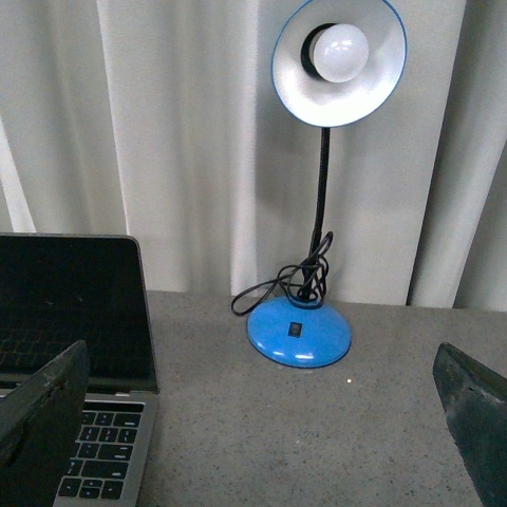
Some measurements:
Q: the blue desk lamp less than 21 cm from the end effector fingertips
A: no
